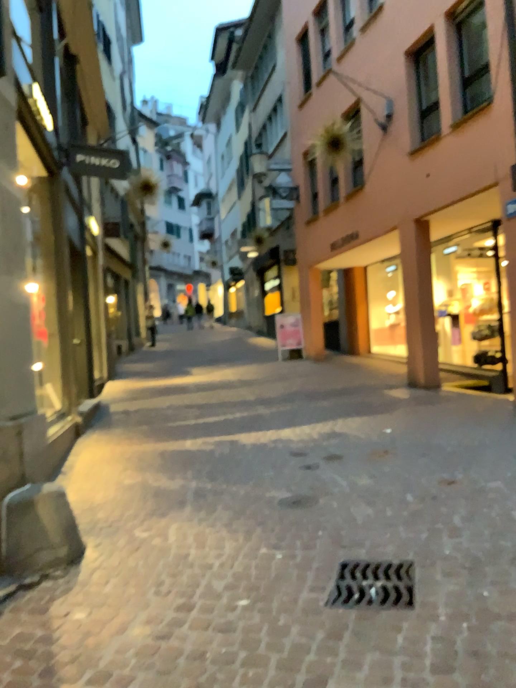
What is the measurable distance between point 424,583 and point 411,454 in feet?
7.60

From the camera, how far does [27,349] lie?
11.3 feet

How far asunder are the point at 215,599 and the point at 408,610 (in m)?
0.85

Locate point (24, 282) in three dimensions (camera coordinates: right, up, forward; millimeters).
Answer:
(-1402, 327, 3502)

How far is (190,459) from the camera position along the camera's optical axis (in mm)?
4719

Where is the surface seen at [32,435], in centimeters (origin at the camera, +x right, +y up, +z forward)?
(-132, -58, 341)

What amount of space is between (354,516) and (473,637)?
1408 mm

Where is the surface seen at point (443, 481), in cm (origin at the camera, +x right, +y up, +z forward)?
(132, -103, 412)

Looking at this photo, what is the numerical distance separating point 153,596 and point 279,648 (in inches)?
29.0

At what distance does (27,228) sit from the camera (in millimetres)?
3627

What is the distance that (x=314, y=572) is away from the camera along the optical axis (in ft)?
9.38

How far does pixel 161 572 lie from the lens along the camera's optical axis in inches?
115

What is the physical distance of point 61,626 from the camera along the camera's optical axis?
8.09 ft

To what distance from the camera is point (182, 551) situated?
3.15 meters

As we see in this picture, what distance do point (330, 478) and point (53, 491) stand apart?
6.64 ft

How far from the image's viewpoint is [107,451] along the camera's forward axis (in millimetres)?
4898

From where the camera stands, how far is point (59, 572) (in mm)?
3039
